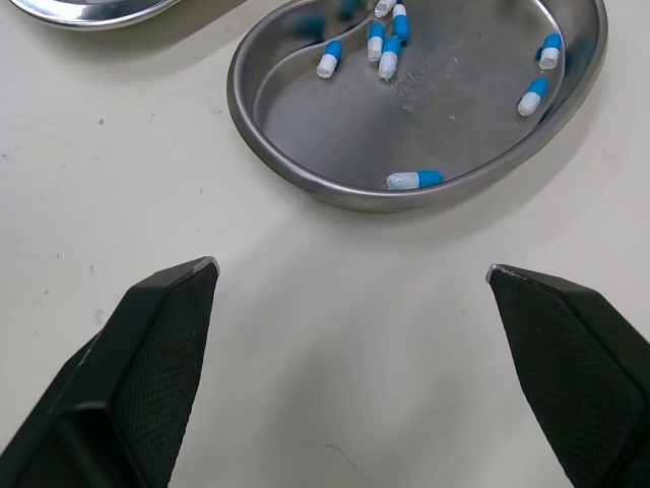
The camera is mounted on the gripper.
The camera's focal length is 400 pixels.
What's the camera depth reading for point (245,74)? In millimetres, please. 160 millimeters
Depth reading at point (351,295)? In millimetres, please. 152 millimeters
I'm trying to figure out if point (362,189) or point (326,84) is closer to the camera. Which? point (362,189)
